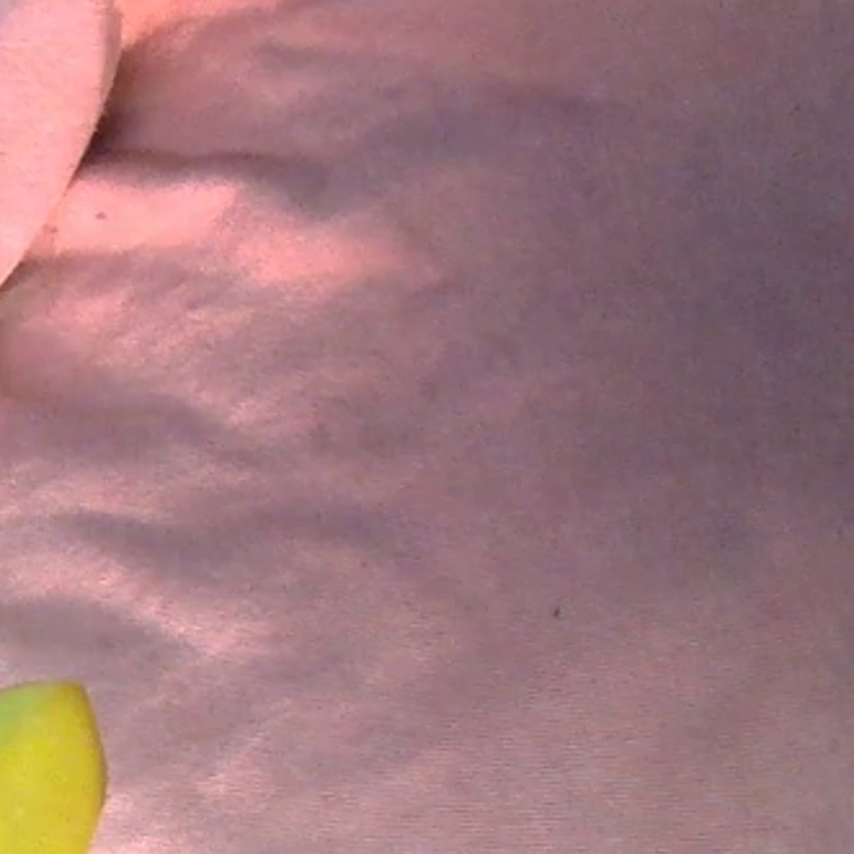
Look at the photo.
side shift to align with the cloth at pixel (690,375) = Right: 1.0 in.
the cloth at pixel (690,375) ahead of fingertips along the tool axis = 3.6 in.
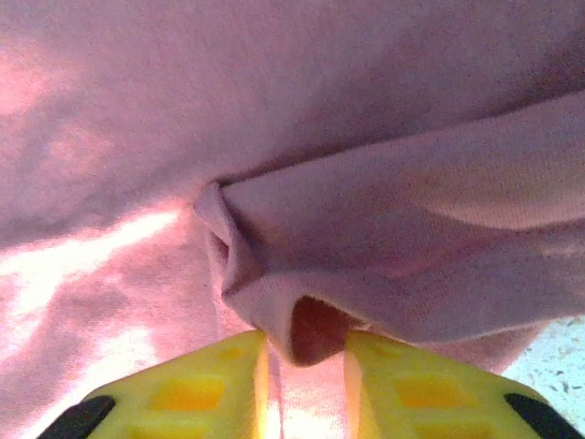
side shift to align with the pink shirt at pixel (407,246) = Right: 0.9 in.
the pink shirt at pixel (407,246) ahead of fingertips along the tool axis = 0.6 in.
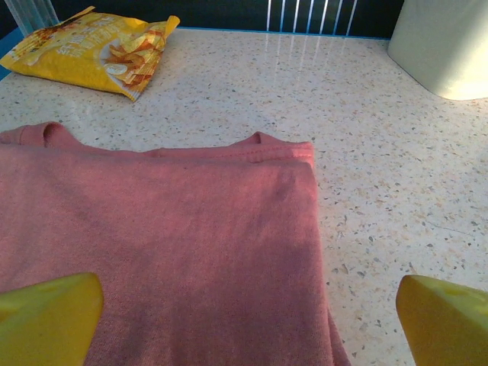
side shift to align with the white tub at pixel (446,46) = Right: 7.1 in.
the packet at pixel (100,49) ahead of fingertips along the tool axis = 9.8 in.
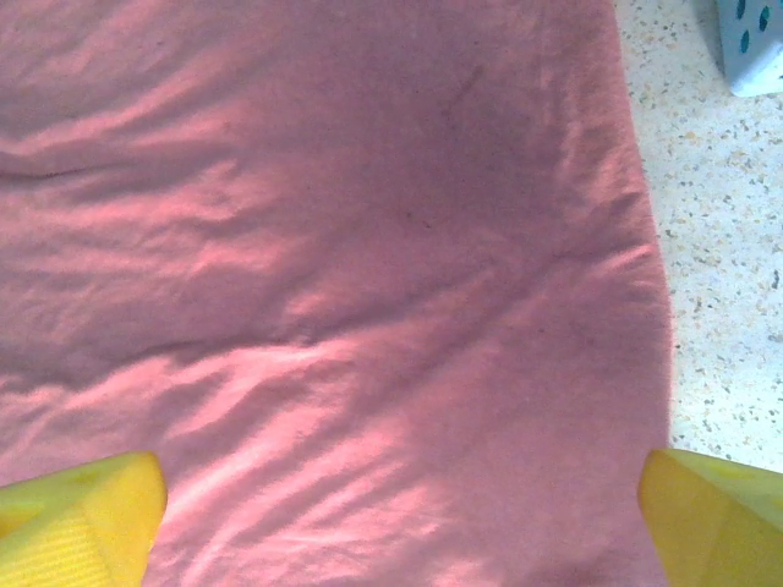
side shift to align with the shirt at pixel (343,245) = Left: 1.1 in.
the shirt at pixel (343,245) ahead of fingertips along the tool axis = 6.6 in.
